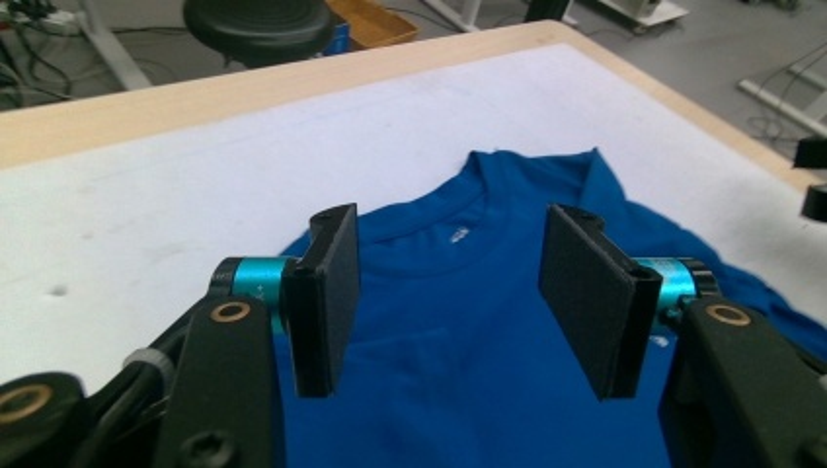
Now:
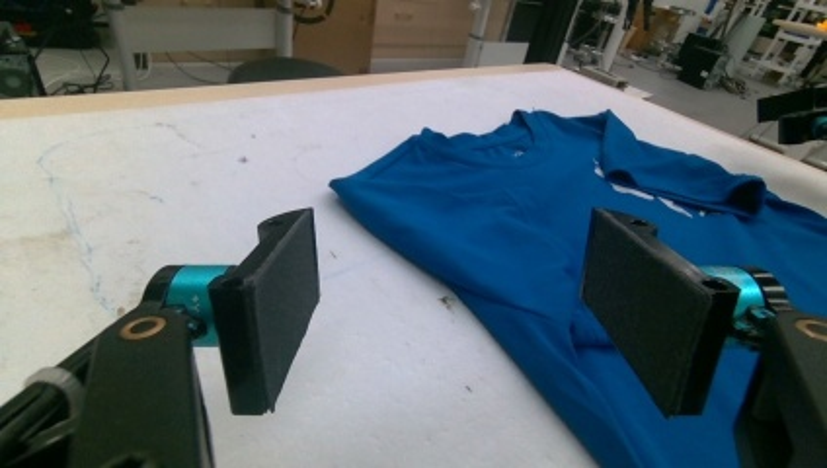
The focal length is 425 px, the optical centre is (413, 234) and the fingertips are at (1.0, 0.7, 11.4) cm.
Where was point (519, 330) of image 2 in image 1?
out of view
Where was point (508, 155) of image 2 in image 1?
[443, 240]
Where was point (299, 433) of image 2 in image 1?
out of view
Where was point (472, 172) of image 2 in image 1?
[386, 288]
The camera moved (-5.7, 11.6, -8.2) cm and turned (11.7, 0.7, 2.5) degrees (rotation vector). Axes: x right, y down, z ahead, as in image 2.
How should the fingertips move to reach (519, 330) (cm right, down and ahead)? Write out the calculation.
Same point in image 1: out of view, so can't triangulate
Estimated depth ≈ 17.5 cm
Right of the camera = (x - centre x) × depth / focal length = (519 - 413) × 17.5 / 425 = 4.4 cm
Down from the camera = (y - centre y) × depth / focal length = (330 - 234) × 17.5 / 425 = 4.0 cm
Offset = (right, down, depth) - fingertips = (4.4, 4.0, 17.5) - (1.0, 0.7, 11.4) = (3.4, 3.3, 6.1) cm
Between the fingers? no
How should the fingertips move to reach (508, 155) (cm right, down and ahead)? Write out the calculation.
Same point in image 1: (443, 240)
Lens distortion: small
With the camera's turn undone = (443, 240) rotated by (-11.7, -0.7, -2.5) degrees = (441, 327)
Parallax in y = 327 - 155 = 172 px
Pixels from centre = 327 - 234 = 93 px
Depth = (focal length × move down - pixels from centre × move ahead) / parallax = (425 × 11.6 - 93 × (-8.2)) / 172 = (4930 - (-762.6)) / 172 = 5692.6 / 172 = 33.1 cm
Right of the camera = (x - centre x) × depth / focal length = (508 - 413) × 33.1 / 425 = 7.4 cm
Down from the camera = (y - centre y) × depth / focal length = (155 - 234) × 33.1 / 425 = -6.2 cm
Offset = (right, down, depth) - fingertips = (7.4, -6.2, 33.1) - (1.0, 0.7, 11.4) = (6.4, -6.9, 21.7) cm
Between the fingers? no
